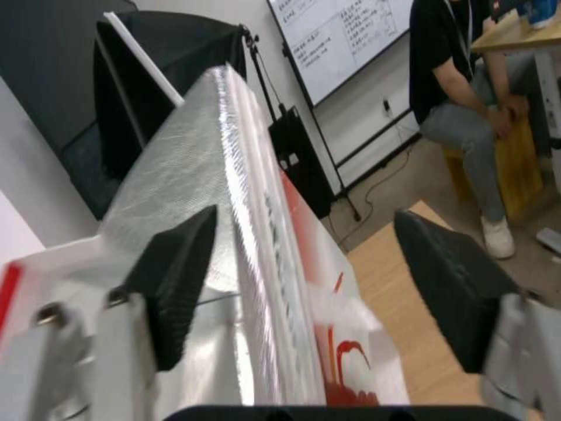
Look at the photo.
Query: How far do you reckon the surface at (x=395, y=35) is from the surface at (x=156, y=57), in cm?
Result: It comes to 191.0 cm.
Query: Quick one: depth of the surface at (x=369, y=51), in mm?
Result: Estimated at 2241 mm.
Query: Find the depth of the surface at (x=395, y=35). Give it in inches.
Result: About 87.8 in from the camera.
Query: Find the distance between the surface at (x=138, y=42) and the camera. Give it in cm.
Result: I'd estimate 101.0 cm.
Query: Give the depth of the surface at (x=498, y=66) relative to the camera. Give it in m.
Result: It's roughly 1.254 m from the lens.
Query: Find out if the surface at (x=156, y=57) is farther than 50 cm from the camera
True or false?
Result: true
